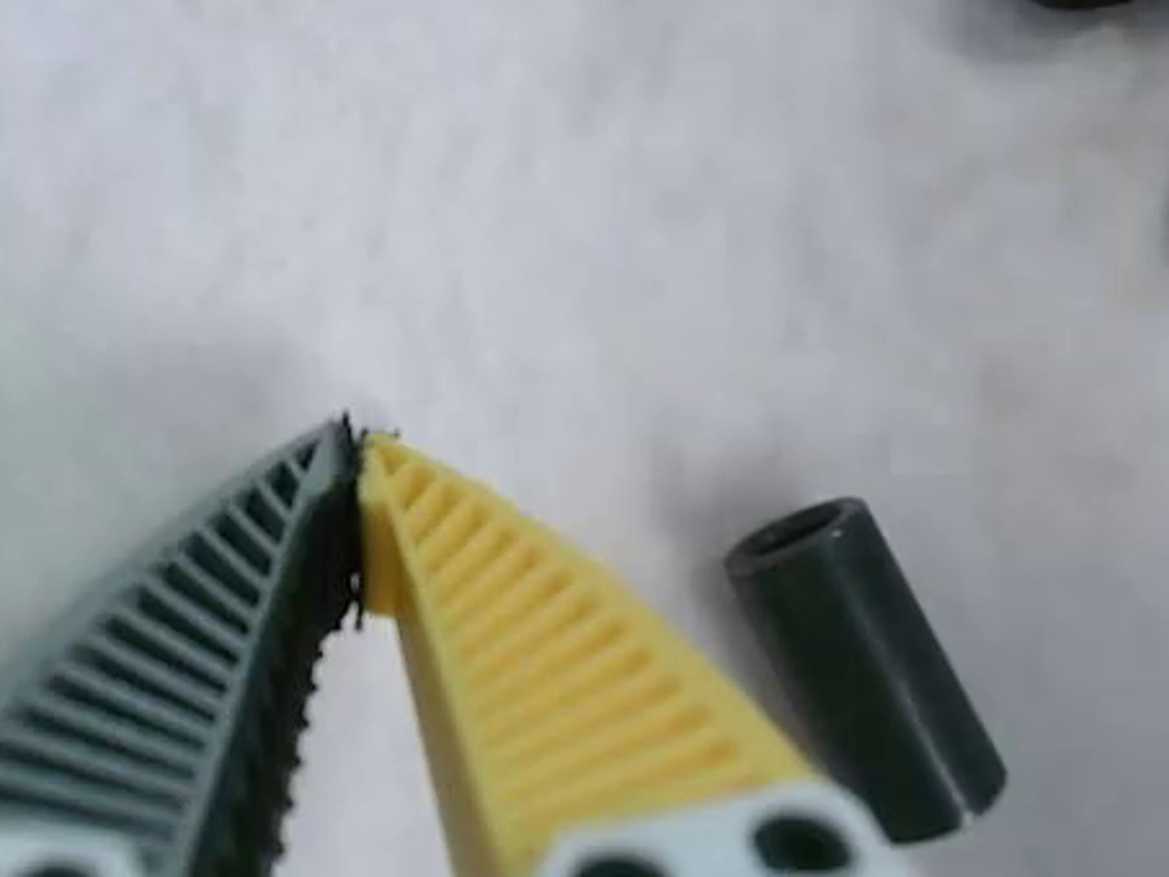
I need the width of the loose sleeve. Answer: About 18 mm.
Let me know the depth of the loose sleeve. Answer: About 128 mm.
